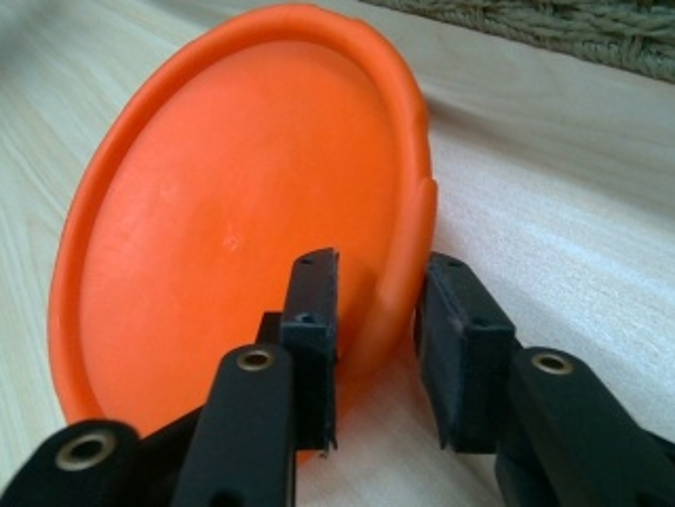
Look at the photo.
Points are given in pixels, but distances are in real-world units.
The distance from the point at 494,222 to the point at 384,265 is 0.056 metres.
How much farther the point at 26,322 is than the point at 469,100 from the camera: 0.033 metres.
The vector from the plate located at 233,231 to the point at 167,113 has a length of 0.068 metres.
